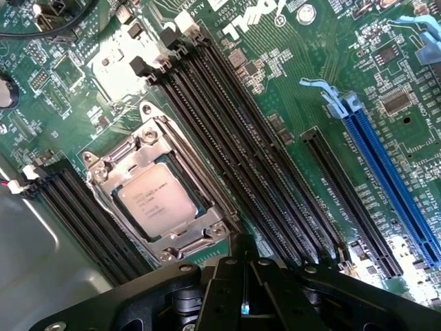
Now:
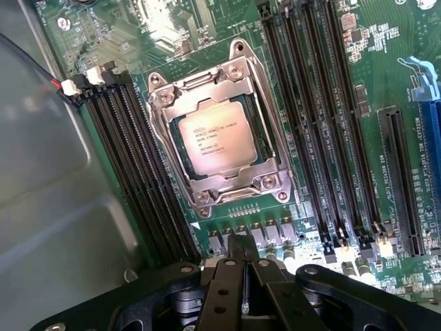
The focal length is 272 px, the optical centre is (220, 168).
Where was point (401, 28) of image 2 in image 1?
[292, 49]
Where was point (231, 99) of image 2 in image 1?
[155, 161]
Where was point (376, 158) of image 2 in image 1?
[318, 182]
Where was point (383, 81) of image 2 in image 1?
[294, 104]
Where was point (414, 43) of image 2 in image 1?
[311, 60]
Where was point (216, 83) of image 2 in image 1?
[137, 149]
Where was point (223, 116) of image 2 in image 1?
[153, 178]
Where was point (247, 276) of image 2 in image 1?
on the gripper
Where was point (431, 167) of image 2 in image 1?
[377, 179]
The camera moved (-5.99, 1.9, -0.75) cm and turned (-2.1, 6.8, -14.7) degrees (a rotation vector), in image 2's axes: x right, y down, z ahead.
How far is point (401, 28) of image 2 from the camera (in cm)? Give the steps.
In image 1: (292, 49)
Lens distortion: small
With the camera's turn undone = (292, 49) rotated by (2.1, -6.8, 14.7) degrees = (288, 59)
Parallax in x = 288 − 401 = -113 px
Pixels from centre = 288 − 220 = 68 px
Depth = (focal length × move right − pixels from centre × move ahead) ÷ parallax = (272 × (-5.99) − 68 × (-0.75)) ÷ (-113) = (-1629.28 − (-51)) ÷ (-113) = -1578.28 ÷ (-113) = 14.0 cm
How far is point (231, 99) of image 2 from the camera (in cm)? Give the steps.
In image 1: (155, 161)
Lens distortion: small
With the camera's turn undone = (155, 161) rotated by (2.1, -6.8, 14.7) degrees = (125, 130)
Parallax in x = 125 − 231 = -106 px
Pixels from centre = 125 − 220 = -95 px
Depth = (focal length × move right − pixels from centre × move ahead) ÷ parallax = (272 × (-5.99) − (-95) × (-0.75)) ÷ (-106) = (-1629.28 − 71.25) ÷ (-106) = -1700.53 ÷ (-106) = 16.0 cm
